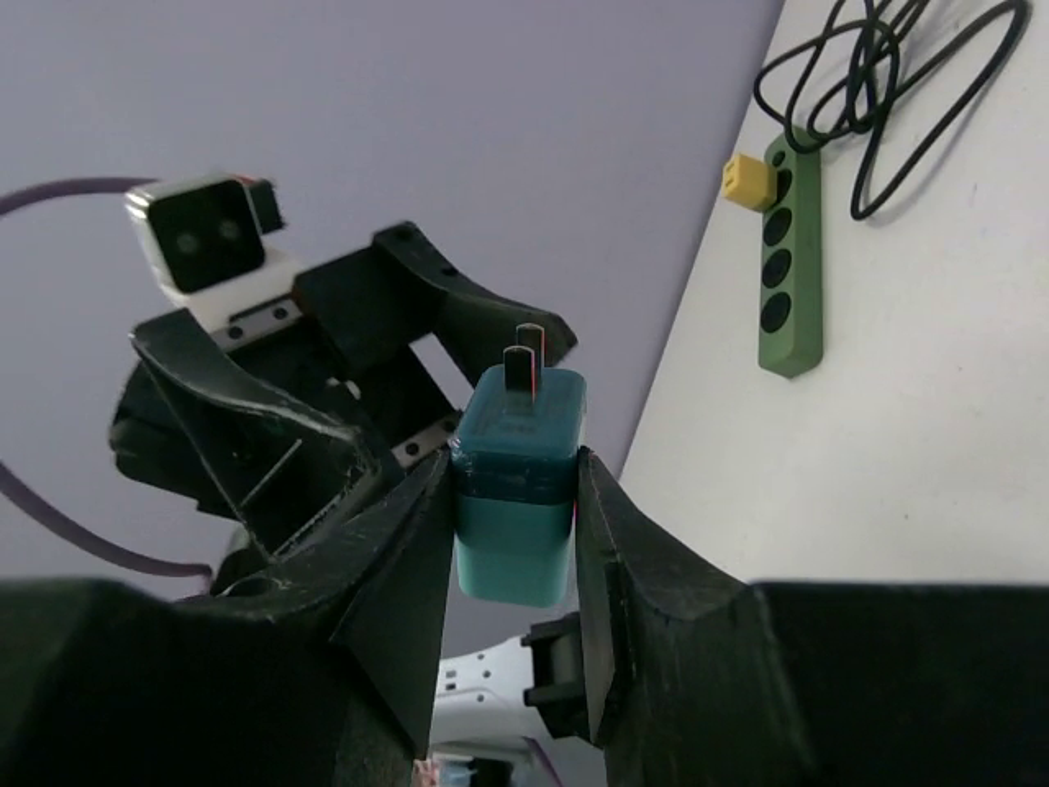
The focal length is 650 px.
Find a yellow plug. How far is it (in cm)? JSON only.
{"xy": [748, 179], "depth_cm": 58.5}
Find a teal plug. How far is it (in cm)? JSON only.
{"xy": [518, 435], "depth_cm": 13.8}
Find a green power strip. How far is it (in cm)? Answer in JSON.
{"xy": [792, 225], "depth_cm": 56.2}
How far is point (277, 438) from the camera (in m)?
0.212
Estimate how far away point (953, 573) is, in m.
0.365
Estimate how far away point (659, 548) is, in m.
0.090
